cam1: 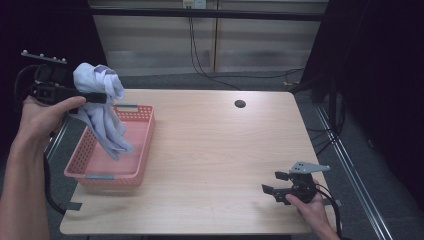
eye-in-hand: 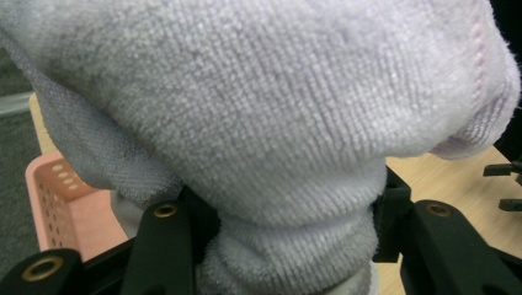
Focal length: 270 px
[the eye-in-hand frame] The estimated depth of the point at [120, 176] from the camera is 72 mm.
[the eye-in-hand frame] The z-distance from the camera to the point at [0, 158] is 1002 mm.
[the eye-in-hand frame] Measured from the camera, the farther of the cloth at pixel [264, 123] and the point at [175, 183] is the point at [175, 183].
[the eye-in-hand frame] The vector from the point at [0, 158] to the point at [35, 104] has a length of 900 mm.
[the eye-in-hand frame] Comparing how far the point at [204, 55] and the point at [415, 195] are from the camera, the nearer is the point at [204, 55].
